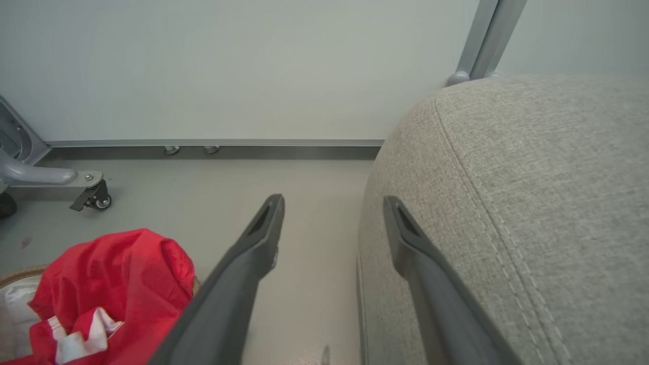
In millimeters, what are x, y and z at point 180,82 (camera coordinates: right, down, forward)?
(-277, -192, 475)

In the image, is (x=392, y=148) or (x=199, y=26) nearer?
(x=392, y=148)

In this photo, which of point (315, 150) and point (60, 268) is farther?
point (315, 150)

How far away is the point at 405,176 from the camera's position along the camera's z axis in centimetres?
19.4

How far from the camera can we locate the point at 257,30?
40.8cm

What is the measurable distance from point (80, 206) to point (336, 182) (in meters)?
0.532

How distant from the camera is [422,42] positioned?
1.383 ft

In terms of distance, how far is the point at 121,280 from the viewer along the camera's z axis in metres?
0.298

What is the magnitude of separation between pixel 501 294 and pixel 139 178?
725mm

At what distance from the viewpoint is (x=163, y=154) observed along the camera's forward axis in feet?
2.156

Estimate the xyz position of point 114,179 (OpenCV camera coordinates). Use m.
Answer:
(-0.514, -0.005, 0.595)

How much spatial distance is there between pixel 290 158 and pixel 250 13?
32.7 cm

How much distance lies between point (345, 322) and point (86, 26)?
25.61 inches

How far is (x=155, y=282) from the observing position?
0.248m

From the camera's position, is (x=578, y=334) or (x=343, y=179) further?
(x=343, y=179)

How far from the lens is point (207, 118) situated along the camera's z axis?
0.532m

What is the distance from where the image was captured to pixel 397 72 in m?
0.460

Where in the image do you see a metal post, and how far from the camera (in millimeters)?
(487, 35), 416 millimeters
